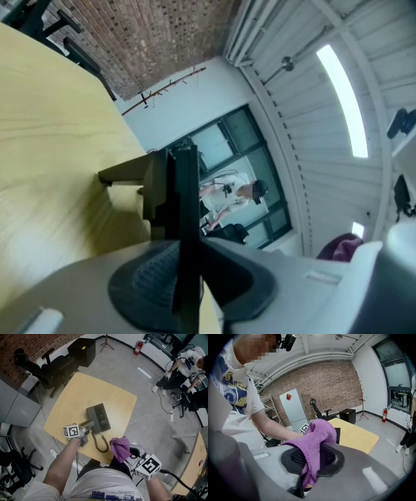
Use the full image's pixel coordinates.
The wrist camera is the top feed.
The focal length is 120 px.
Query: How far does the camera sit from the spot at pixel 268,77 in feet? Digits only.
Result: 7
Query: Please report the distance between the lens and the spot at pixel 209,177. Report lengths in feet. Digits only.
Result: 8
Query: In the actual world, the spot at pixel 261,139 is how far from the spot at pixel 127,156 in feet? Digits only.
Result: 9
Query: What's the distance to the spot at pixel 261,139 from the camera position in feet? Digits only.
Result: 9
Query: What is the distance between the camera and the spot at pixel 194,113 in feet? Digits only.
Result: 7
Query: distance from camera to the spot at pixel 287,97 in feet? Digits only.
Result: 6
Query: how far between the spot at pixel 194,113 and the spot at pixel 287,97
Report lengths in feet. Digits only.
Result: 5
